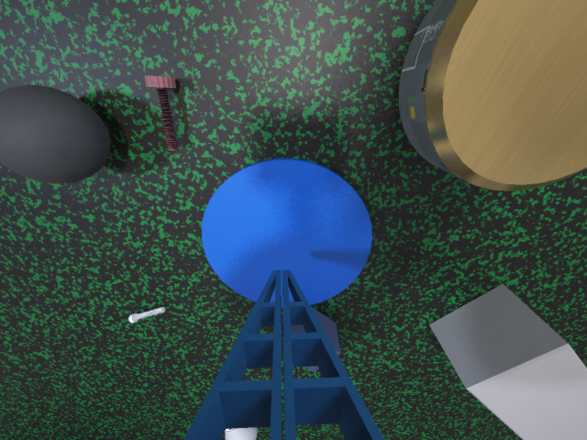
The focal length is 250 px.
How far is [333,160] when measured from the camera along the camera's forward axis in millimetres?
131

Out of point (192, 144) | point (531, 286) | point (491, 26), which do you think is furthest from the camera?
point (531, 286)

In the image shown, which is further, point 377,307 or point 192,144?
point 377,307

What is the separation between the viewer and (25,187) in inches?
5.52

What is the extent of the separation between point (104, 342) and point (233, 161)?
0.18m

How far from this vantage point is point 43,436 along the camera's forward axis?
0.854ft

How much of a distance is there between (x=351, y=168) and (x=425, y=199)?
46mm

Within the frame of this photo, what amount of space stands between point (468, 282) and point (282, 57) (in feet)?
0.56

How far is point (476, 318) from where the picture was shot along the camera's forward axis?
0.16m

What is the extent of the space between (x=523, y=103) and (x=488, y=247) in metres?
0.10

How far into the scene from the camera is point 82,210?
0.15m

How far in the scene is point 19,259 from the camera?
162mm

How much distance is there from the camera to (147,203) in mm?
143

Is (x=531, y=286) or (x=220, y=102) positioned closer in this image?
(x=220, y=102)

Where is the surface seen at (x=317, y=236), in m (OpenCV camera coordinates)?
(0.014, 0.009, 0.146)

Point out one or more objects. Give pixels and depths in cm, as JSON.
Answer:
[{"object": "block", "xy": [516, 366], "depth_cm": 13.0}, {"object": "ball", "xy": [50, 135], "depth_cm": 9.4}, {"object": "bolt", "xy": [167, 118], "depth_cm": 11.6}, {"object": "coaster", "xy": [287, 229], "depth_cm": 14.4}, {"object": "can", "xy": [499, 91], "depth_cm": 8.5}]

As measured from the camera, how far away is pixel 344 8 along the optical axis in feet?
0.34

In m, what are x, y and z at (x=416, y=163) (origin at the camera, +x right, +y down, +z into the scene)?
(0.064, -0.029, 0.130)
